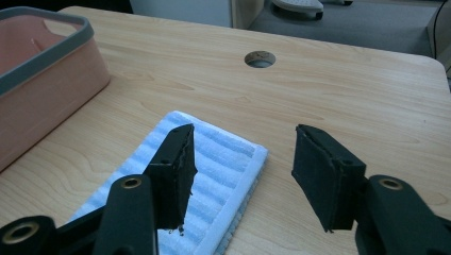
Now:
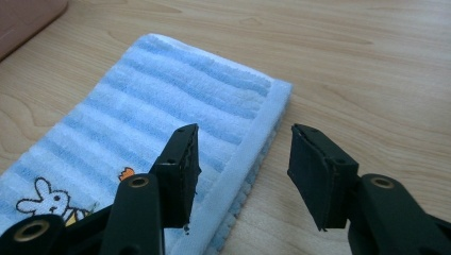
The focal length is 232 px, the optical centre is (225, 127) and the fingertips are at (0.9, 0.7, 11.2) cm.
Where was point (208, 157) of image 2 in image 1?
[215, 196]
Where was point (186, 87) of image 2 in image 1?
[200, 149]
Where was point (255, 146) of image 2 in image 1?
[244, 189]
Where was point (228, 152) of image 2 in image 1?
[227, 193]
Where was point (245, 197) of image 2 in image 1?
[237, 222]
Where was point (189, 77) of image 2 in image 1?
[202, 142]
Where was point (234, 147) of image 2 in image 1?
[231, 190]
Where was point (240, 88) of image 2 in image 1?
[235, 151]
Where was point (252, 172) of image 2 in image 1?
[242, 206]
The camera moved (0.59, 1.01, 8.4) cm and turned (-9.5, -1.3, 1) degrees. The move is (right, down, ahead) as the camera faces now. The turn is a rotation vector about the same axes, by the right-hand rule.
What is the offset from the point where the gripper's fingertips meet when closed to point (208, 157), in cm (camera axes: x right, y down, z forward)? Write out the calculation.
Match in image 1: (215, 196)
Lens distortion: small
Corrected for the turn = (215, 196) rotated by (9.5, 1.3, -1) degrees = (221, 156)
Disparity in x = 221 − 208 = 13 px
Pixels from centre = 221 − 225 = -4 px
Depth = (focal length × move right − pixels from centre × move ahead) ÷ disparity = (232 × 0.59 − (-4) × 8.4) ÷ 13 = (136.88 − (-33.6)) ÷ 13 = 170.48 ÷ 13 = 13.1 cm
Right of the camera = (x − centre x) × depth ÷ focal length = (208 − 225) × 13.1 ÷ 232 = -1.0 cm
Down from the camera = (y − centre y) × depth ÷ focal length = (157 − 127) × 13.1 ÷ 232 = 1.7 cm
Offset = (right, down, depth) − fingertips = (-1.0, 1.7, 13.1) − (0.9, 0.7, 11.2) = (-1.9, 1.0, 1.9) cm
If I closed now, would that point be between the fingertips? no
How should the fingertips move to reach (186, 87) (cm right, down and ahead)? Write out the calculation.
Match in image 1: (200, 149)
Lens distortion: small
Corrected for the turn = (200, 149) rotated by (9.5, 1.3, -1) degrees = (205, 111)
Disparity in y = 111 − 87 = 24 px
Pixels from centre = 111 − 127 = -16 px
Depth = (focal length × move down − pixels from centre × move ahead) ÷ disparity = (232 × 1.01 − (-16) × 8.4) ÷ 24 = (234.32 − (-134.4)) ÷ 24 = 368.72 ÷ 24 = 15.4 cm
Right of the camera = (x − centre x) × depth ÷ focal length = (186 − 225) × 15.4 ÷ 232 = -2.6 cm
Down from the camera = (y − centre y) × depth ÷ focal length = (87 − 127) × 15.4 ÷ 232 = -2.7 cm
Offset = (right, down, depth) − fingertips = (-2.6, -2.7, 15.4) − (0.9, 0.7, 11.2) = (-3.5, -3.4, 4.2) cm
If I closed now, would that point be between the fingertips? no
